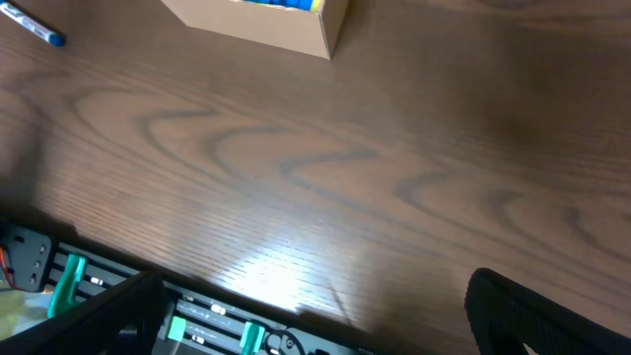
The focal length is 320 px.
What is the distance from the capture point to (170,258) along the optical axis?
0.388 metres

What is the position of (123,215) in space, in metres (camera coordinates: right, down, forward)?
(-0.238, 0.049, 0.400)

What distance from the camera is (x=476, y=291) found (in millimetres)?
87

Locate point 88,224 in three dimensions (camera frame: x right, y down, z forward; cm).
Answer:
(-28.7, 6.2, 40.6)

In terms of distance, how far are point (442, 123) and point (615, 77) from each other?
179 mm

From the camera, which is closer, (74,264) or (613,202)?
(613,202)

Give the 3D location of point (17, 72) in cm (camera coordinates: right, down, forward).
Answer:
(-40.4, -14.2, 43.4)

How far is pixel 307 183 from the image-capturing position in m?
0.369

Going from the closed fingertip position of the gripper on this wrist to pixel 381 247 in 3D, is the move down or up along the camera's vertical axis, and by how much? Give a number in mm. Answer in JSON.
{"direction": "down", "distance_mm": 44}

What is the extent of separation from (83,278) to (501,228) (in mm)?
483

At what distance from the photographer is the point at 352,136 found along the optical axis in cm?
36.5

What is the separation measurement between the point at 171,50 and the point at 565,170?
1.559 ft

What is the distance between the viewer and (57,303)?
0.362m

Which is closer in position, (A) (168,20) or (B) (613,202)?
(B) (613,202)

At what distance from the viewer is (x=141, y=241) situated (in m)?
0.395

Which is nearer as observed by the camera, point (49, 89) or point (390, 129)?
point (390, 129)

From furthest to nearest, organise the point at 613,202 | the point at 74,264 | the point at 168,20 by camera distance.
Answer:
the point at 168,20 → the point at 74,264 → the point at 613,202

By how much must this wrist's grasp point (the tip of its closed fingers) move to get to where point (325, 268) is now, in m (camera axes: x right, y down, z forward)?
(0.015, 0.070, 0.267)

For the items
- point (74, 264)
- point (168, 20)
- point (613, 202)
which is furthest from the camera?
point (168, 20)

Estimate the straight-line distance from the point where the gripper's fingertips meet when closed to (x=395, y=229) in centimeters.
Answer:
27.5

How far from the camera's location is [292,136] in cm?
37.5

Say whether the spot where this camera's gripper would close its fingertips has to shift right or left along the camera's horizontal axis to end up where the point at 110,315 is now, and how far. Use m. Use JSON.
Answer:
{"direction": "left", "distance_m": 0.047}

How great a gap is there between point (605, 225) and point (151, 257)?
1.660 ft

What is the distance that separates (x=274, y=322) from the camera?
0.348 meters

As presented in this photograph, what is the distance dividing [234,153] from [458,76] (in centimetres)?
27.1

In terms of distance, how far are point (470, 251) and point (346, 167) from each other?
16.1 centimetres

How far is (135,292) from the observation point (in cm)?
8.3
